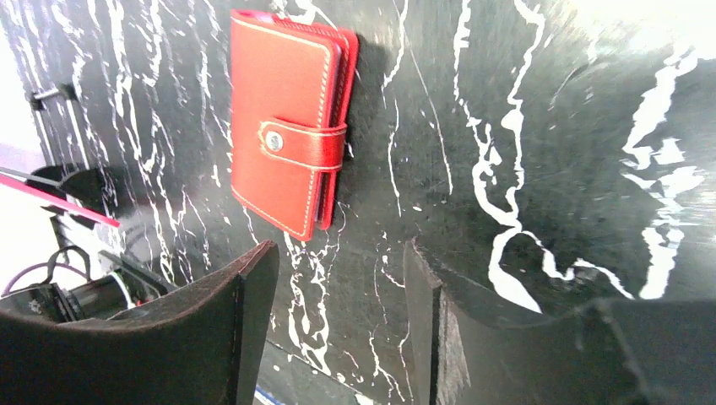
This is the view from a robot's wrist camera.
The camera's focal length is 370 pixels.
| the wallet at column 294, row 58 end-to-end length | 10.6 centimetres |
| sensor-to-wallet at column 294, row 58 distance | 16.3 centimetres |
